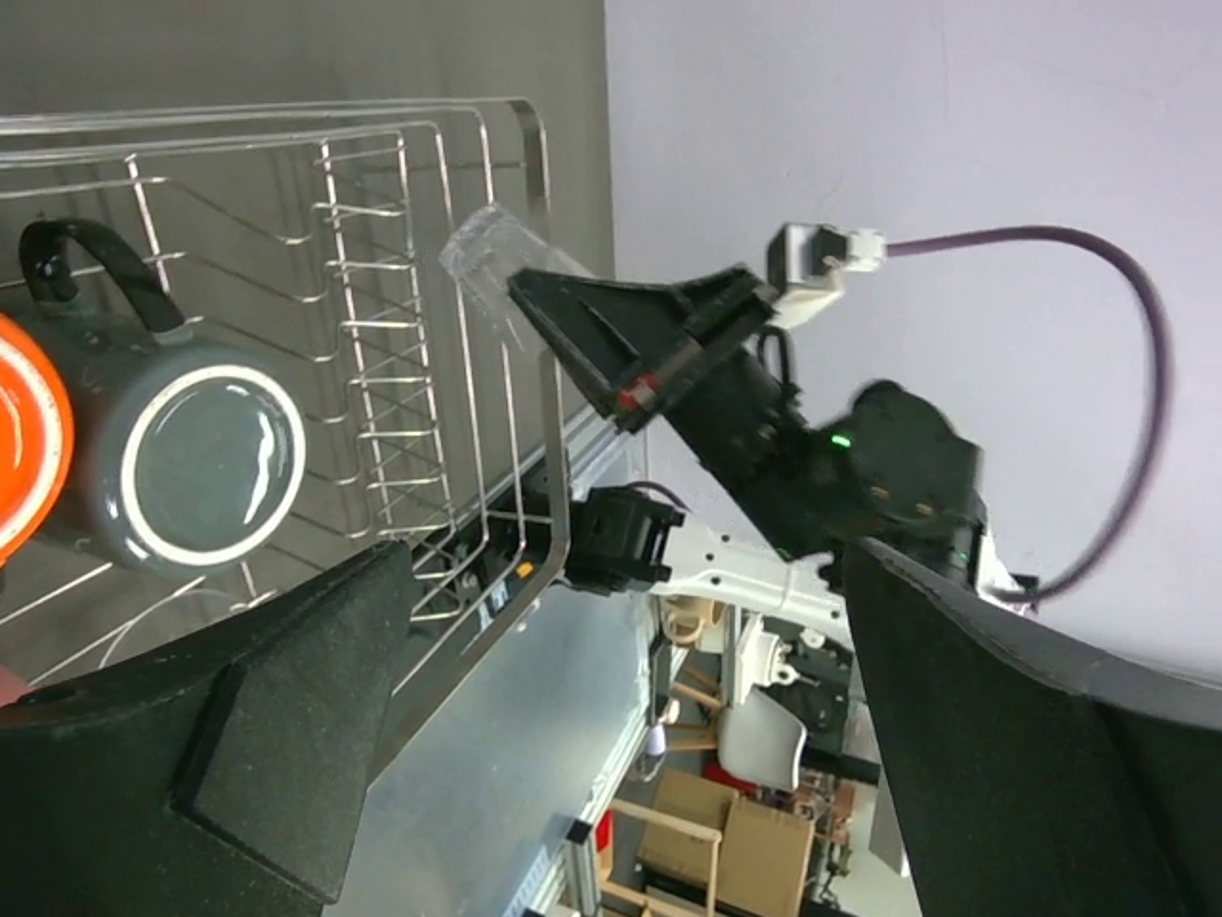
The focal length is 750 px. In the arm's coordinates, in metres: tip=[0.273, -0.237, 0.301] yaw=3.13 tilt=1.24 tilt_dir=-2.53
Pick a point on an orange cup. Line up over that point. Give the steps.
Orange cup: at (35, 411)
Spot straight below the gripper: (71, 461)
Offset right in the image ≈ -0.010 m
Offset up in the image ≈ 0.018 m
Image right, in the arm's axes = (cos(yaw), sin(yaw)) = (cos(3.13), sin(3.13)) = (-1.000, 0.012)
Image up, in the arm's axes = (-sin(yaw), cos(yaw)) = (-0.012, -1.000)
Move = offset right × image right + offset up × image up = -0.010 × (-1.000, 0.012) + 0.018 × (-0.012, -1.000) = (0.010, -0.018) m
New position = tip + move = (0.273, -0.237) + (0.010, -0.018) = (0.283, -0.255) m
Length of the move = √(0.010² + (-0.018)²) = 0.021 m
Lined up before moving (within 0.02 m)? 0.021 ≥ 0.02, so no
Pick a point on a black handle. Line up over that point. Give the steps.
Black handle: at (44, 239)
Spot straight below the gripper: (71, 461)
Offset right in the image ≈ 0.038 m, ignoring height (the point only appears left of the landing spot because of the viewpoint)
Offset up in the image ≈ 0.064 m
Image right, in the arm's axes = (cos(yaw), sin(yaw)) = (cos(3.13), sin(3.13)) = (-1.000, 0.012)
Image up, in the arm's axes = (-sin(yaw), cos(yaw)) = (-0.012, -1.000)
Move = offset right × image right + offset up × image up = 0.038 × (-1.000, 0.012) + 0.064 × (-0.012, -1.000) = (-0.039, -0.064) m
New position = tip + move = (0.273, -0.237) + (-0.039, -0.064) = (0.234, -0.301) m
Length of the move = √((-0.039)² + (-0.064)²) = 0.075 m
Lined up before moving (within 0.02 m)? 0.075 ≥ 0.02, so no
